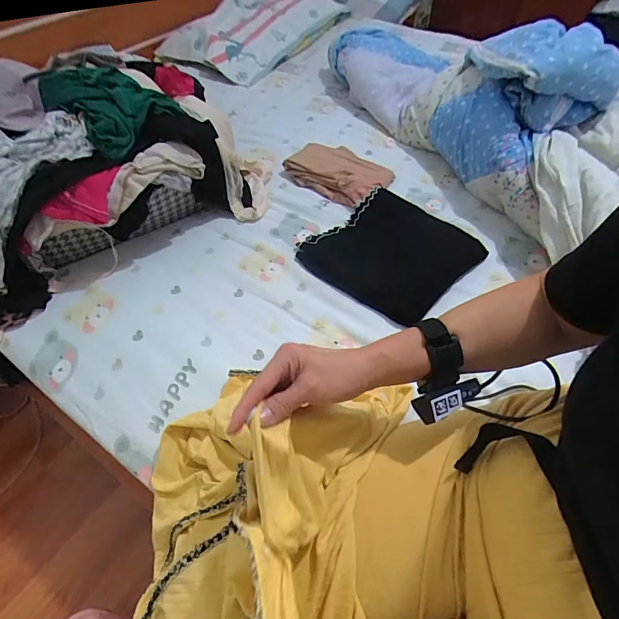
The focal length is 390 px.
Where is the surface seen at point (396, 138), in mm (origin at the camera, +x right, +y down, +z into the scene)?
(242, -478, 1077)

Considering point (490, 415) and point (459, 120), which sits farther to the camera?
point (459, 120)

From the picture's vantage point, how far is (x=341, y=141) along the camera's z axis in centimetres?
118.1

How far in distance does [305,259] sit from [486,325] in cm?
46.1

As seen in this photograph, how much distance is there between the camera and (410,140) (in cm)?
103.0

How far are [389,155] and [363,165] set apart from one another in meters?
0.138

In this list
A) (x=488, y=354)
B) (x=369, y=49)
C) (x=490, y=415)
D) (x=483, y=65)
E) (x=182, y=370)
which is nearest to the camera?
(x=488, y=354)

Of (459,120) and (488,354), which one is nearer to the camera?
(488,354)

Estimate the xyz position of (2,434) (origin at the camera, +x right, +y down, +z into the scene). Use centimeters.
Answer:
(-89.1, 36.1, 111.8)

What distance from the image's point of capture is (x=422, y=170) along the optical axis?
3.124 feet

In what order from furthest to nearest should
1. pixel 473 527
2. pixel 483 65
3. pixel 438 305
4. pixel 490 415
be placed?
1. pixel 483 65
2. pixel 438 305
3. pixel 490 415
4. pixel 473 527

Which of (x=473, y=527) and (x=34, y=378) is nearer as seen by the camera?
(x=473, y=527)

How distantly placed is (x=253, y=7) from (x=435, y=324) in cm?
165.5

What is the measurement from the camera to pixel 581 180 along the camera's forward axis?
643 millimetres

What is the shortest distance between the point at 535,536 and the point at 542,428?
103 mm

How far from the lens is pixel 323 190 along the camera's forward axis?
3.051 ft

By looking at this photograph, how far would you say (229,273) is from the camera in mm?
772

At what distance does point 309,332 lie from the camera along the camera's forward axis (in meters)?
0.675

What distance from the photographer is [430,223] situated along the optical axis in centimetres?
82.4

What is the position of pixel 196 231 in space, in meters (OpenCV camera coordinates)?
(-0.254, -0.174, 0.864)

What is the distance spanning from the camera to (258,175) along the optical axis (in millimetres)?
962

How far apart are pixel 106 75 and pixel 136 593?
1052 mm

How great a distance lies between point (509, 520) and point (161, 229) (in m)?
0.826
